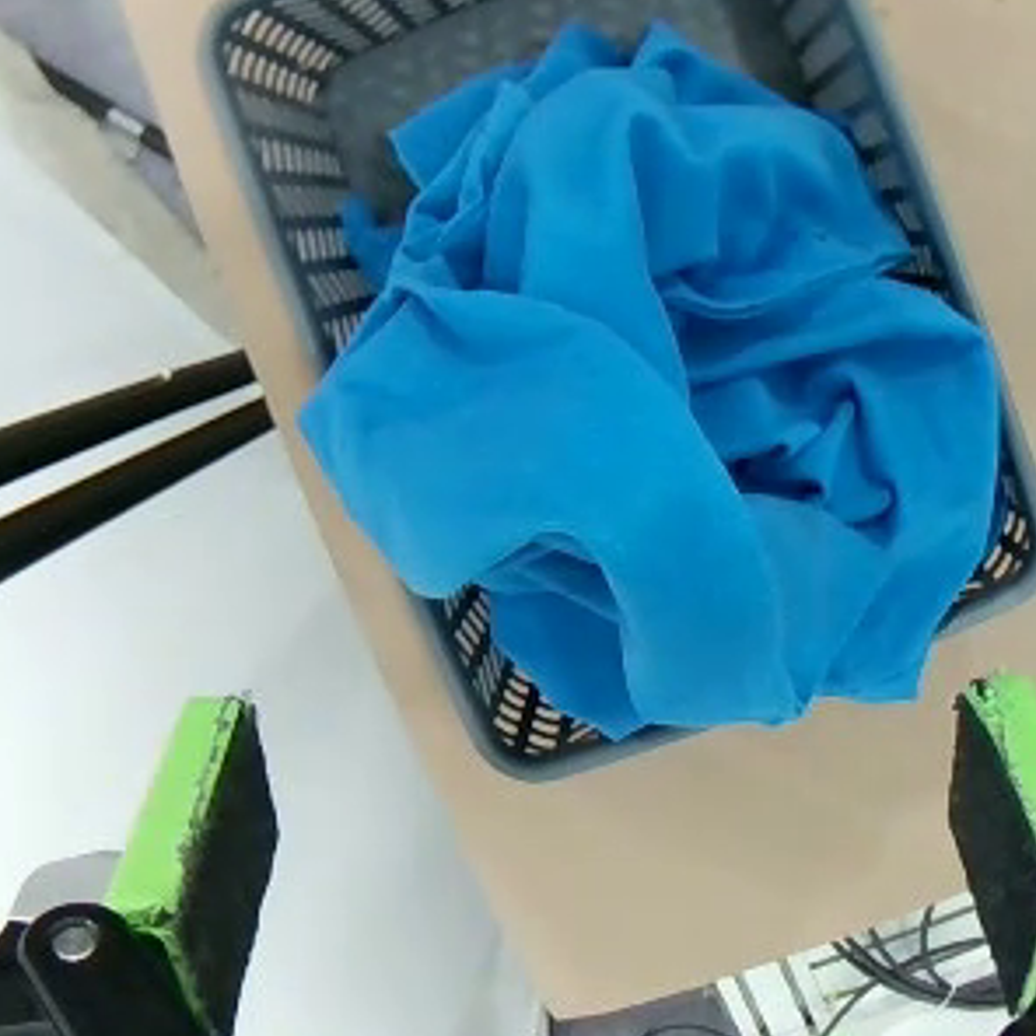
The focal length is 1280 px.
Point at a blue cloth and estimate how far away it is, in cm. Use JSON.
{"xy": [642, 397], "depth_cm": 31.2}
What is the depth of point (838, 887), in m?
0.585
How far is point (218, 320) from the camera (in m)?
1.391
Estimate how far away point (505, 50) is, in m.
0.532
